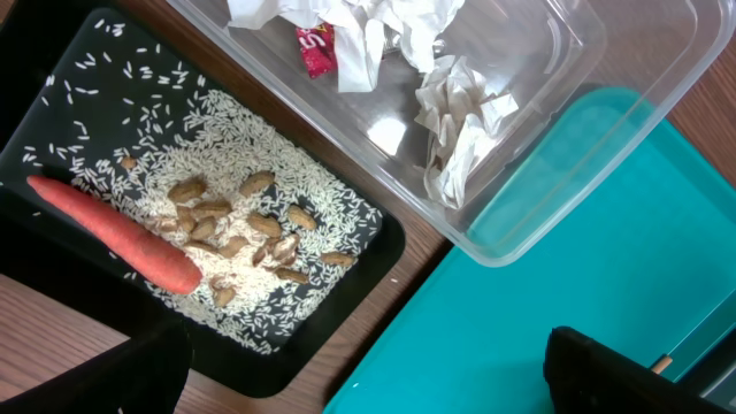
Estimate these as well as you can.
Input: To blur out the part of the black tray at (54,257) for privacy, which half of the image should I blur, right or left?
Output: left
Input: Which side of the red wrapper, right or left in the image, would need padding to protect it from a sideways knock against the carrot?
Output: left
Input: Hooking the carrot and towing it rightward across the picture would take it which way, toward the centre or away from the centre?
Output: toward the centre
